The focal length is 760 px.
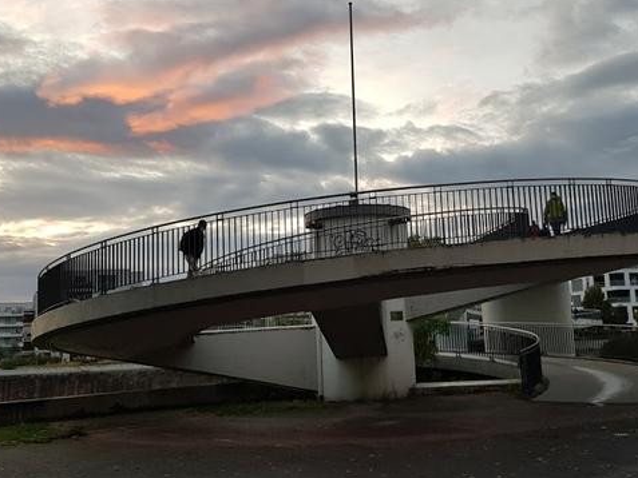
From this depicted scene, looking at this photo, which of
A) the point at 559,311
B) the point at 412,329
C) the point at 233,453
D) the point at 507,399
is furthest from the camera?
the point at 559,311

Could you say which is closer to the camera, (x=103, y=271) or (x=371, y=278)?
(x=371, y=278)

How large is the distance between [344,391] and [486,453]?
10.9 metres

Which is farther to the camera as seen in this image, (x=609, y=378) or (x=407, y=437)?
(x=609, y=378)

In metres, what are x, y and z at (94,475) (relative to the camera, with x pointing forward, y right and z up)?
(10.64, -3.05, -3.24)

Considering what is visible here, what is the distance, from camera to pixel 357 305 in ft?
57.3

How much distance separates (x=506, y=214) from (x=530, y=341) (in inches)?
327

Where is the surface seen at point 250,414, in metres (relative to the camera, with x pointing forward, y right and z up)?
(19.19, -1.69, -4.39)

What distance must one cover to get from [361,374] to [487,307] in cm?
998

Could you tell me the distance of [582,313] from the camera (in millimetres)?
68065

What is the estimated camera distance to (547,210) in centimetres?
1507

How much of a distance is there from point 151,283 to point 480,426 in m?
7.12

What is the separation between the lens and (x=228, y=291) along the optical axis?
1484cm

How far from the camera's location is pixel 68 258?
1797 centimetres

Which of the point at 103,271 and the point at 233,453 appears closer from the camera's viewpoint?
the point at 233,453

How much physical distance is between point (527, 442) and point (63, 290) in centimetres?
1125

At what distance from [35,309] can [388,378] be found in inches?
376

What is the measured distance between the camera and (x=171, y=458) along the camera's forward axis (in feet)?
39.5

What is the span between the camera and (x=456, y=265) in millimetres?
14338

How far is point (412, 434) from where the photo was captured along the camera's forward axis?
44.3ft

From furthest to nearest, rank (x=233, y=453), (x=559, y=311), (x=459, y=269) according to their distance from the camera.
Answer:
(x=559, y=311) > (x=459, y=269) > (x=233, y=453)

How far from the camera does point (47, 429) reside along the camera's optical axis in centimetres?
1751

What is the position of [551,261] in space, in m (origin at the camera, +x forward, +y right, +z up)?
(14.60, 4.55, -0.43)
